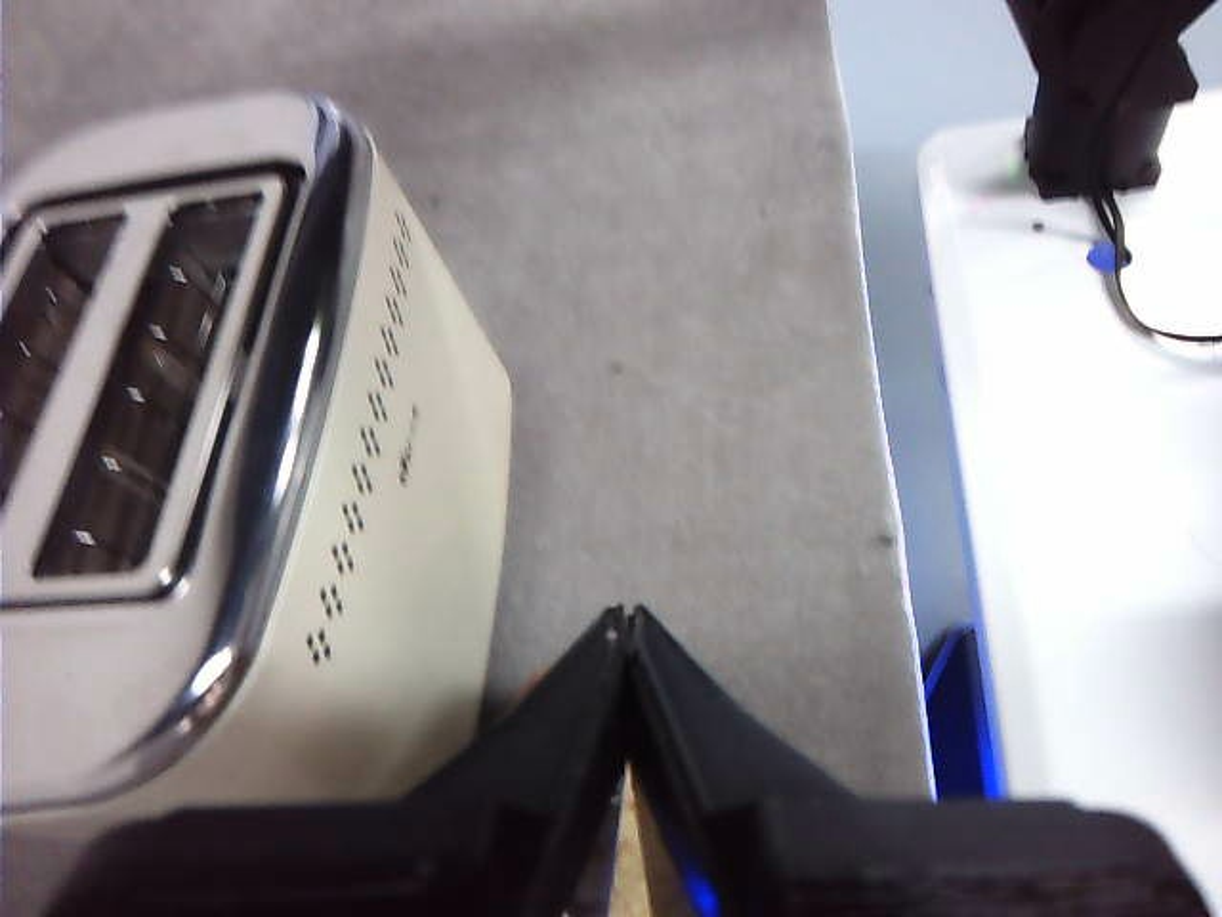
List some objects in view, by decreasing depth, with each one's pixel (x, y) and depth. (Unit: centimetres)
white tray: [1091, 453], 37.7 cm
silver toaster: [254, 423], 24.3 cm

